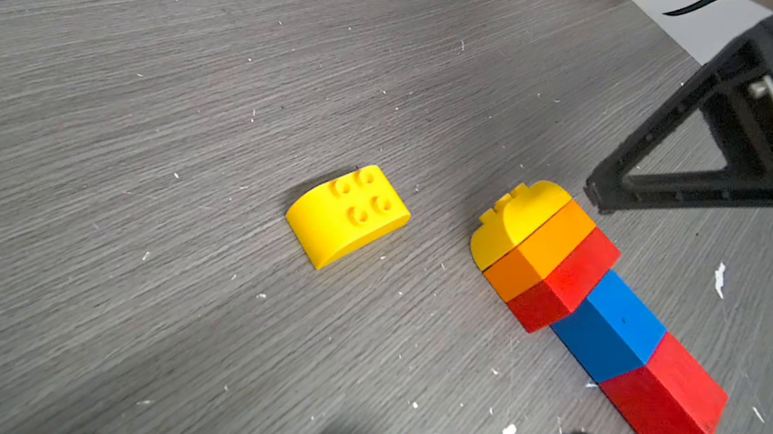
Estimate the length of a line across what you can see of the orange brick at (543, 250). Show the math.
True size: about 6.4 cm
Edge pixels: (495, 290), (587, 215)
Apparent size = sqrt((587 - 495)^2 + (290 - 215)^2) = 119 px
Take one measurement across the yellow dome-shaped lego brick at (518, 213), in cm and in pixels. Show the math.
True size: about 5.8 cm
Edge pixels: (472, 252), (554, 184)
Apparent size = sqrt((554 - 472)^2 + (252 - 184)^2) = 107 px
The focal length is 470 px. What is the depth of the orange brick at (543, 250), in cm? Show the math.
Distance = focal length * true size / apparent size = 470 * 6.4 / 119 = 25.3 cm
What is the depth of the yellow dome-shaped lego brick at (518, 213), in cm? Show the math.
Distance = focal length * true size / apparent size = 470 * 5.8 / 107 = 25.5 cm
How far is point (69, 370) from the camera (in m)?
0.174
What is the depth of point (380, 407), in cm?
20.7
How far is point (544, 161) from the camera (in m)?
0.344
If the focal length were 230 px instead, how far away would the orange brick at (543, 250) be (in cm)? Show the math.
Distance = focal length * true size / apparent size = 230 * 6.4 / 119 = 12.4 cm
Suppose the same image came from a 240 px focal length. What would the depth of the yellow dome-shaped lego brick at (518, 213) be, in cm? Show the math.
Distance = focal length * true size / apparent size = 240 * 5.8 / 107 = 13.0 cm
